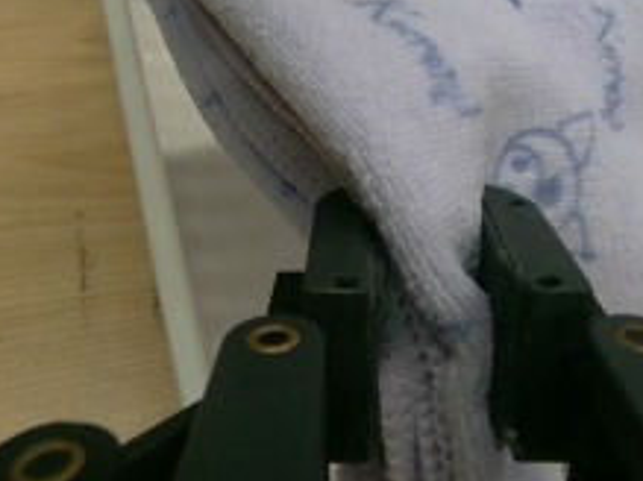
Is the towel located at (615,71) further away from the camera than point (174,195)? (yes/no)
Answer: no
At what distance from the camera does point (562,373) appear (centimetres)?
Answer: 7.8
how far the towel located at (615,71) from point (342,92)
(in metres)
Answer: 0.070
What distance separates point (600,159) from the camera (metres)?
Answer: 0.119
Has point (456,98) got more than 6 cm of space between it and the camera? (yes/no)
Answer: yes
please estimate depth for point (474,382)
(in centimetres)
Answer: 8.8
